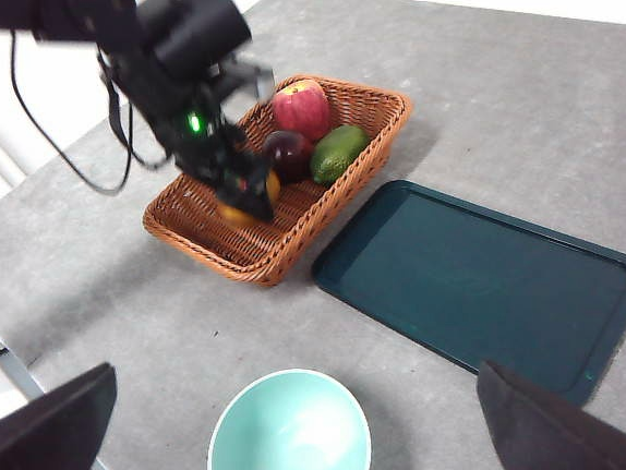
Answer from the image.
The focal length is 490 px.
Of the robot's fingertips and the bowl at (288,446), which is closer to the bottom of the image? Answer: The bowl at (288,446) is closer to the bottom edge than the robot's fingertips.
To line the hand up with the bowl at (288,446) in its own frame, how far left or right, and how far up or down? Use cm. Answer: 1 centimeter left; 22 centimeters down.
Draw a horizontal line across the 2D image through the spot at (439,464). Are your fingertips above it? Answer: Yes.
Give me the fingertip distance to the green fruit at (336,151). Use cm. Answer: Around 43 centimeters.
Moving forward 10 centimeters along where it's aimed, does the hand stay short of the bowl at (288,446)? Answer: Yes.
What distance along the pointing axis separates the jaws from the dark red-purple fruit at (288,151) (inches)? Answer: Around 18 inches.
